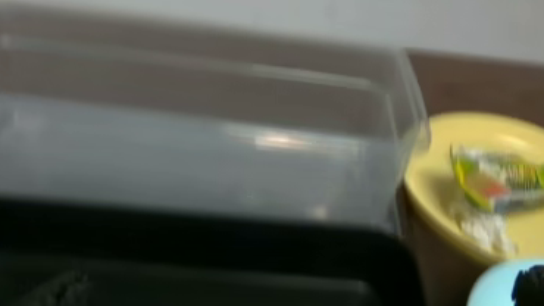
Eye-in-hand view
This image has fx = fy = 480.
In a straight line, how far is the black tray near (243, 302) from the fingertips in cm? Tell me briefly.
19.3 cm.
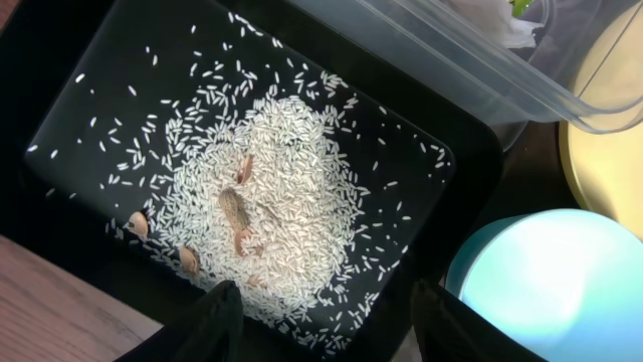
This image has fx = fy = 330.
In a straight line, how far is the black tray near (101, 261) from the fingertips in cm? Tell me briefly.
16.3 cm.
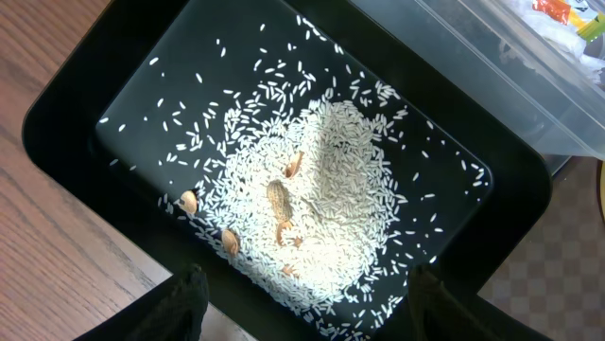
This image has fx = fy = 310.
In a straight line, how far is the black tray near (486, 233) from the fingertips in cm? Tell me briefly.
15.7 cm.
